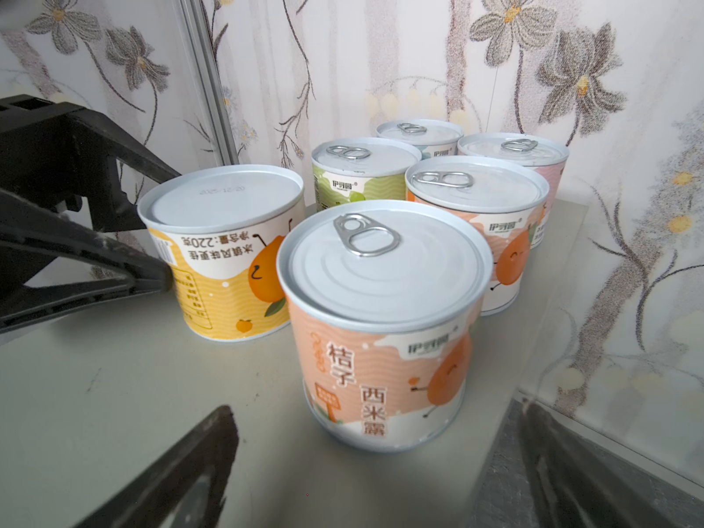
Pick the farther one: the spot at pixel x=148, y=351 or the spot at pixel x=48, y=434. spot at pixel x=148, y=351
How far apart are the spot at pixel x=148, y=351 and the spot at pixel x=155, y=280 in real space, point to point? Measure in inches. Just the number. 1.5
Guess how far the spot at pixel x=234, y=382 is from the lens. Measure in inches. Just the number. 5.6
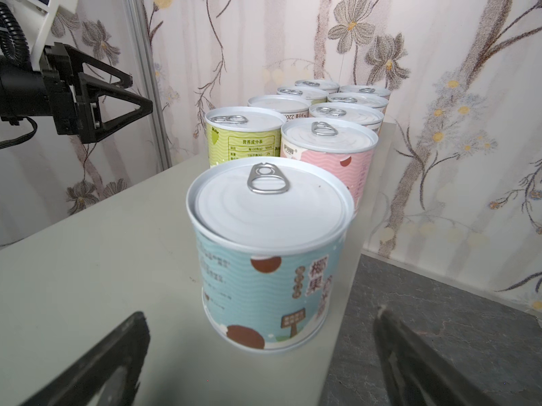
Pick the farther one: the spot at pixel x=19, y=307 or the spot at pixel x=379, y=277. spot at pixel x=379, y=277
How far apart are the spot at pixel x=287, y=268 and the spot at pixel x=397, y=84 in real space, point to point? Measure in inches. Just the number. 22.1
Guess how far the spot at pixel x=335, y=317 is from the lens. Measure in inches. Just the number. 5.0
